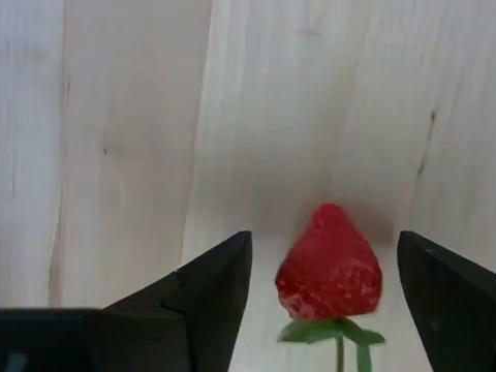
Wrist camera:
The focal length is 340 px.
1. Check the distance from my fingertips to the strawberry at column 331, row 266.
1.6 cm
